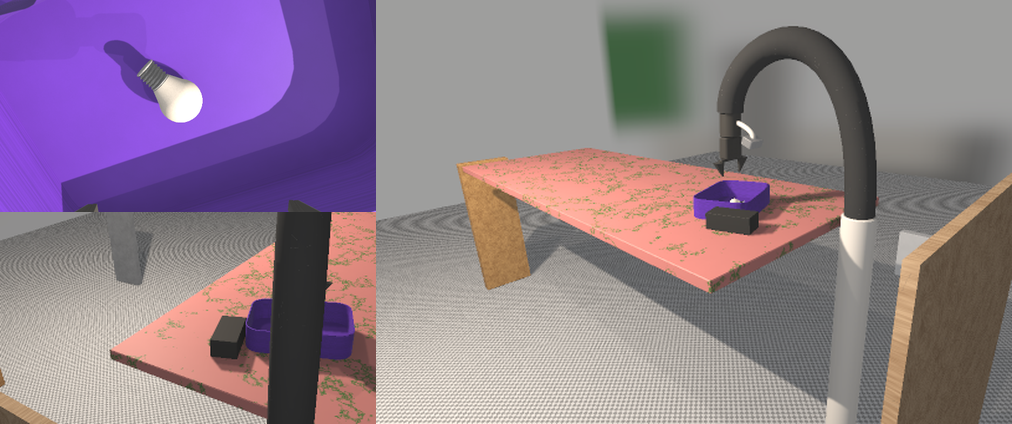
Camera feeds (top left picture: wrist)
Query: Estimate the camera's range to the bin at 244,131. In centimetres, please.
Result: 21.7
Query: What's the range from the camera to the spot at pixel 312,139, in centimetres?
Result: 22.0
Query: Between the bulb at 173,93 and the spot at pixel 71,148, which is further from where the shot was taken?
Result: spot at pixel 71,148
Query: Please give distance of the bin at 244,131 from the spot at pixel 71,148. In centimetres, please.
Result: 12.4
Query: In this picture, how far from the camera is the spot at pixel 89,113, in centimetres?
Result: 21.3
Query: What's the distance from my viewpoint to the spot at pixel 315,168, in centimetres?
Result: 22.2
